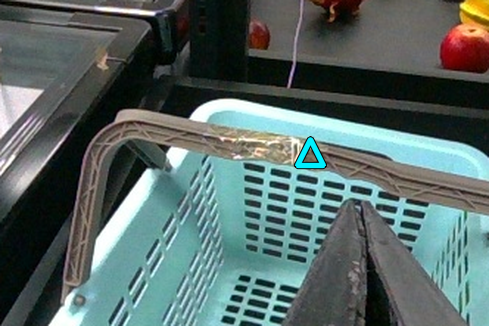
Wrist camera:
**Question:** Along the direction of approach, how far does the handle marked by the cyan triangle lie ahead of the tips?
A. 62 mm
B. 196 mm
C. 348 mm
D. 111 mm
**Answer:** B

